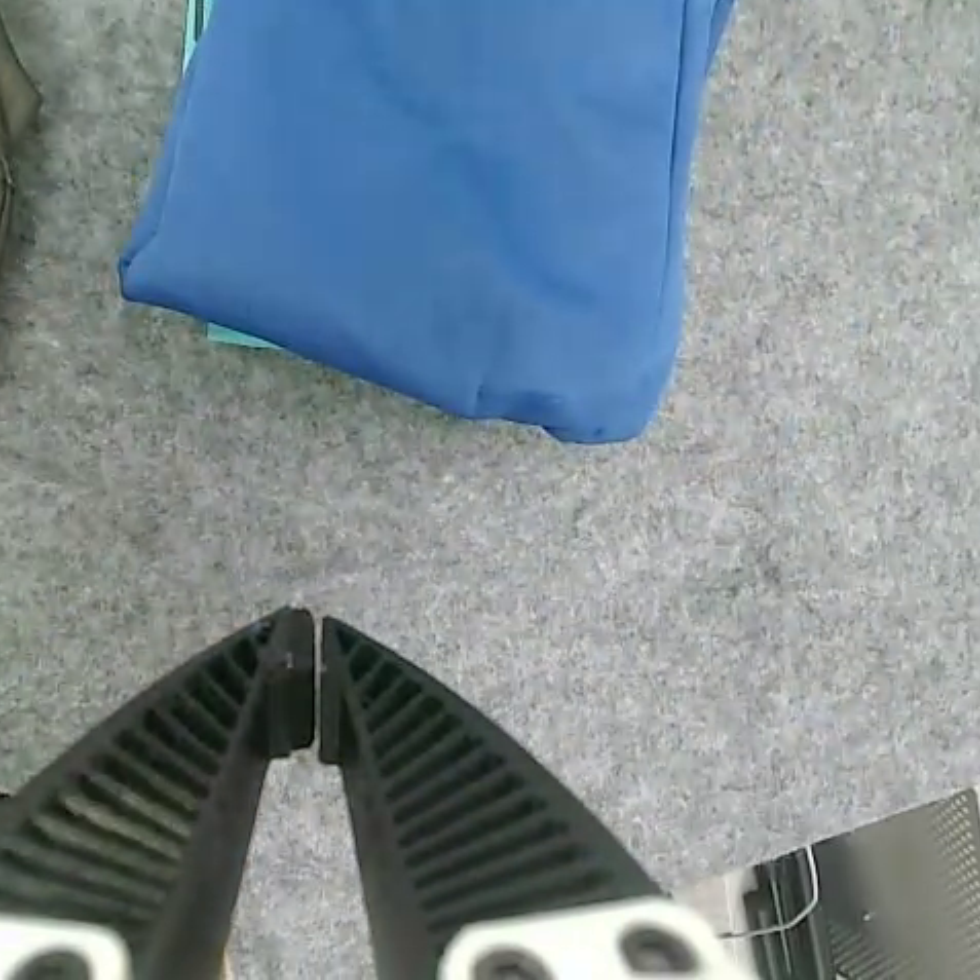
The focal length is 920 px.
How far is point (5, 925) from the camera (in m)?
0.07
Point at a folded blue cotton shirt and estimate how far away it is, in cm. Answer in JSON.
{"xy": [424, 179], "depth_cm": 23.7}
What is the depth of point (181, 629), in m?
0.26
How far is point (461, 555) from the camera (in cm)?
29.0
